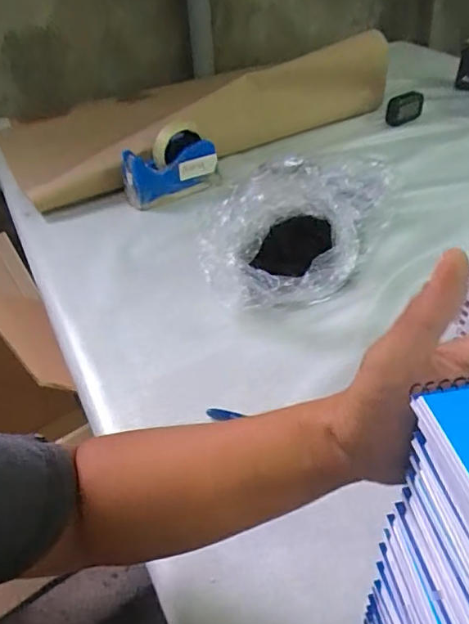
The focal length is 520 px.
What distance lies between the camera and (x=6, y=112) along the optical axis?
4.012ft

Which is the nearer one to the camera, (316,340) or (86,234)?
(316,340)

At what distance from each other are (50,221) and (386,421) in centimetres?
76.7

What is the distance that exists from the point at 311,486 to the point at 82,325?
0.47m

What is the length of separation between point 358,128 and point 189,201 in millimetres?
433

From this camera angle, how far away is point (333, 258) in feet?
2.07

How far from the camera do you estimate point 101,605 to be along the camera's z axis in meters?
1.17

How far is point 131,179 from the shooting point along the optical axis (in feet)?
2.79

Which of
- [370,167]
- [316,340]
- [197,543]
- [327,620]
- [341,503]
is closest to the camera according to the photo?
[197,543]

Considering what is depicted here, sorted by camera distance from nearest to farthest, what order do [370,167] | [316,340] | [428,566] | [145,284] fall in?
[428,566] < [316,340] < [145,284] < [370,167]

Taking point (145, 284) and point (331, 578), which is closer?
point (331, 578)

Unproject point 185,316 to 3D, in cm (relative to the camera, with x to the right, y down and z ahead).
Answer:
(-6.0, 0.5, 63.8)

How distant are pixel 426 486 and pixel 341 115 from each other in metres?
1.01

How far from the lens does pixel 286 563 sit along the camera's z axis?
1.405 feet

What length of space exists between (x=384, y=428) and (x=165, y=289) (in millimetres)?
500

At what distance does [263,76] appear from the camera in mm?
954

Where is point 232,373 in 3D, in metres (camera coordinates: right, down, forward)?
(-0.003, 0.072, 0.606)

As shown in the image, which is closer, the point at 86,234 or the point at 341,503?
the point at 341,503

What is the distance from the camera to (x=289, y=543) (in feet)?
1.45

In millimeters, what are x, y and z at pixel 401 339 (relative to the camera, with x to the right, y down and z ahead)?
(66, 11, 204)

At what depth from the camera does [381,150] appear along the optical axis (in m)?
1.01

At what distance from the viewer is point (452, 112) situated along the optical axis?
1160 millimetres

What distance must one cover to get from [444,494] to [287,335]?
429 mm
